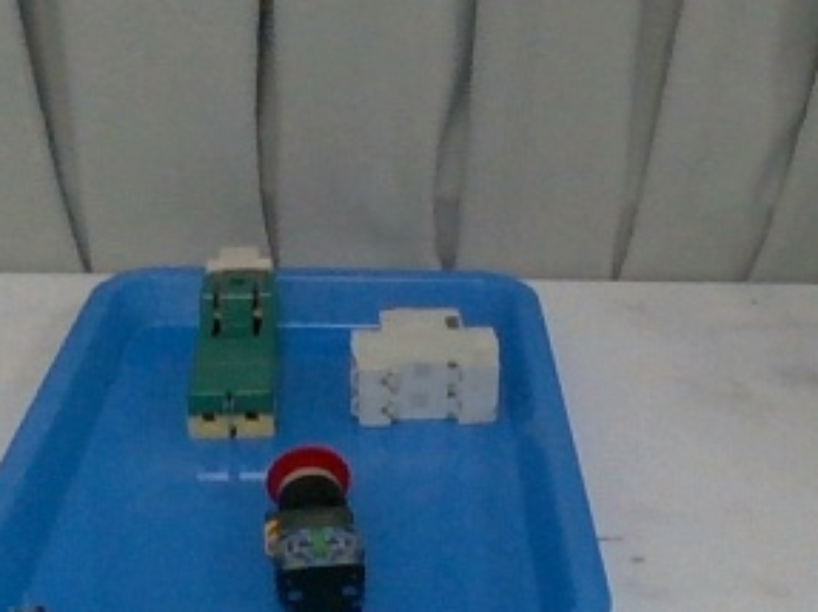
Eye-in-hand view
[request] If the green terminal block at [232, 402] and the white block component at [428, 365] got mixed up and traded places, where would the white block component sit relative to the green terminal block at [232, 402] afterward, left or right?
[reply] left
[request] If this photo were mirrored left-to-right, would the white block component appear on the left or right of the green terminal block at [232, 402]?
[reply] left
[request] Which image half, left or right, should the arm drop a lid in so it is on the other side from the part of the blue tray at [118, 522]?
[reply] right
